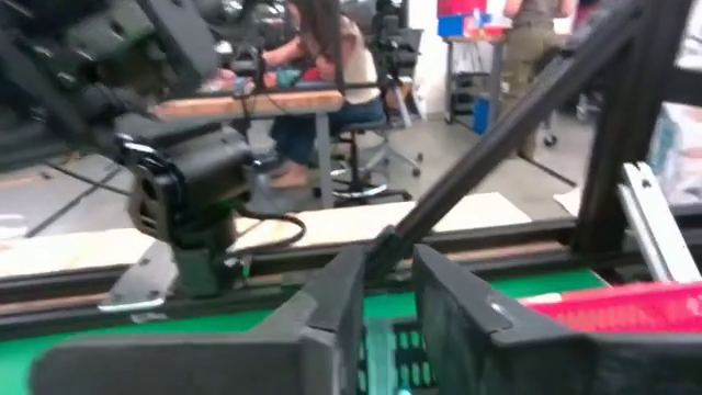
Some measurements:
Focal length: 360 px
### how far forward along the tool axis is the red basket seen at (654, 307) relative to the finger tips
That'd be 4 inches.

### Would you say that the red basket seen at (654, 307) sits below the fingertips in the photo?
Yes.

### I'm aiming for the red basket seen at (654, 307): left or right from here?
The answer is right.

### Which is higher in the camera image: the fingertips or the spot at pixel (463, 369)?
In the camera image, the fingertips appear higher than the spot at pixel (463, 369).

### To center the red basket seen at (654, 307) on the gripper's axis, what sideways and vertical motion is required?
It's 7 inches right and 3 inches down.

